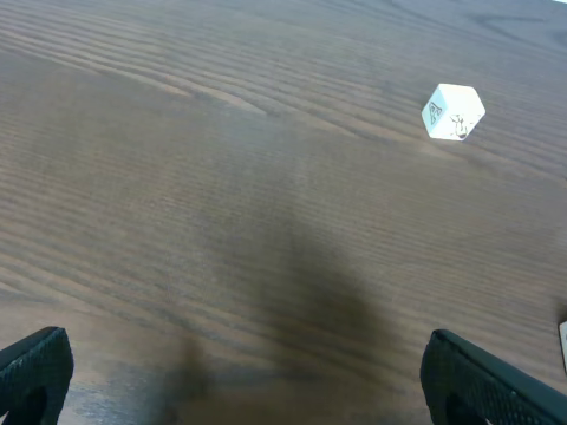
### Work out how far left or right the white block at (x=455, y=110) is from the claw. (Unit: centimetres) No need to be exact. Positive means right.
16

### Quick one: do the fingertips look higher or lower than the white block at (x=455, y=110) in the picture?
lower

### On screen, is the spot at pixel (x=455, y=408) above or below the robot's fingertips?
below

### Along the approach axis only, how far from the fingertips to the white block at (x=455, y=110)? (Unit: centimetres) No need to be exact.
22

